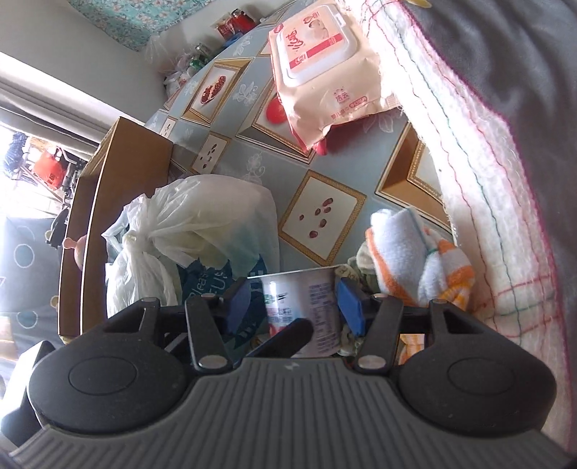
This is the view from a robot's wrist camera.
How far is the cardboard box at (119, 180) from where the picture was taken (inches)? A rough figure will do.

14 inches

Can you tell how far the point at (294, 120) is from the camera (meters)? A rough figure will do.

0.23 meters

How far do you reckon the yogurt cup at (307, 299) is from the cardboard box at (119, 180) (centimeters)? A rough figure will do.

34 centimeters

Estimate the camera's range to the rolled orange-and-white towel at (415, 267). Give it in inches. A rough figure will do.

4 inches

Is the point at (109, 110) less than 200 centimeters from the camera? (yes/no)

yes

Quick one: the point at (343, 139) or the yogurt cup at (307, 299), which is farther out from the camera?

the point at (343, 139)

